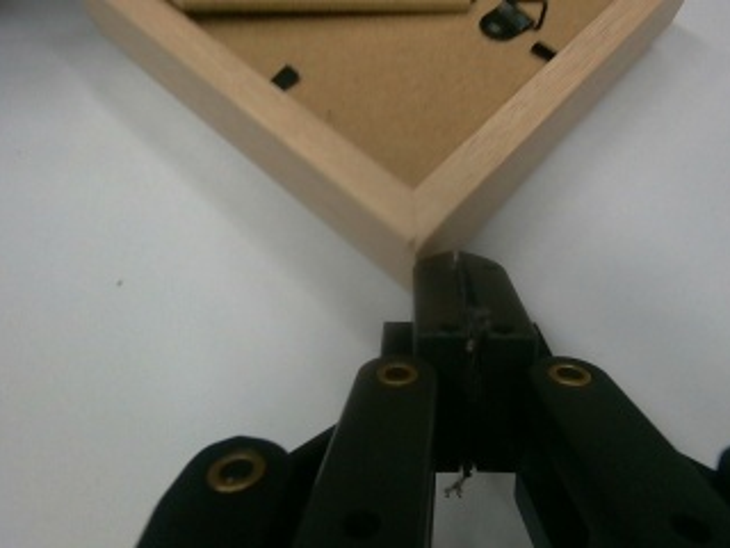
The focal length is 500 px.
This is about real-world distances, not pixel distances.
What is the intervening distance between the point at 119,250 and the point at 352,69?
73mm

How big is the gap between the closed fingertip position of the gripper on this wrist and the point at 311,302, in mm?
32

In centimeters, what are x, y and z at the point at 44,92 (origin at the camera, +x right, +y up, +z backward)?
(-9.3, 5.3, -15.2)

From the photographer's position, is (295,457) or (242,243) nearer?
(295,457)

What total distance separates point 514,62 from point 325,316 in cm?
8.0

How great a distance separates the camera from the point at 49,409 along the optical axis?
11.3cm

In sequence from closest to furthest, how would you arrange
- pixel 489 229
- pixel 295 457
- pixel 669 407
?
pixel 295 457
pixel 669 407
pixel 489 229

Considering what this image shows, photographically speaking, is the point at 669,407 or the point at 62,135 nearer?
the point at 669,407

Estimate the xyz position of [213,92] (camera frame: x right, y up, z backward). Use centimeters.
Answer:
(-2.9, 3.5, -9.9)

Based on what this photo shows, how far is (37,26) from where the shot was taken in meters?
0.163

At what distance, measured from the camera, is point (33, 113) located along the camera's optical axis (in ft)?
0.487

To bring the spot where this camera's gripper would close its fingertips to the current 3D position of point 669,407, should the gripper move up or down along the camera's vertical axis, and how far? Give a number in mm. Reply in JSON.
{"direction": "down", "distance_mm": 23}

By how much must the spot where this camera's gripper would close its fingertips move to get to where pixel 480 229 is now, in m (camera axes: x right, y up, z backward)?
(0.012, 0.018, -0.015)

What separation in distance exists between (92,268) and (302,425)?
0.066m

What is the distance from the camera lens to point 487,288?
81 mm

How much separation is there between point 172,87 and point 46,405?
8.6cm

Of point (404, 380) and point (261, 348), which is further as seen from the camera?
point (261, 348)

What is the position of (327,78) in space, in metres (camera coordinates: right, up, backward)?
(-0.009, 0.048, -0.123)

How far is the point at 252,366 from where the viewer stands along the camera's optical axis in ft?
0.375

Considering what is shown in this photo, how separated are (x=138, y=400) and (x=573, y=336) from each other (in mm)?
99

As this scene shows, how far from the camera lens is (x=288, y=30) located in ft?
0.475

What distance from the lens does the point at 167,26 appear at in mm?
101

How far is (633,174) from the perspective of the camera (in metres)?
0.131

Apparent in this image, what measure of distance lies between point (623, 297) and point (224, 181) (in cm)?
10.7

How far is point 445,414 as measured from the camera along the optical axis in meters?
0.074

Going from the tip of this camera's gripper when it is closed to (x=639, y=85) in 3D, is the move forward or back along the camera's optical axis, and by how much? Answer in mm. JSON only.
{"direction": "forward", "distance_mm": 32}

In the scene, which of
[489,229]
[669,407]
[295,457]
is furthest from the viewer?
[489,229]
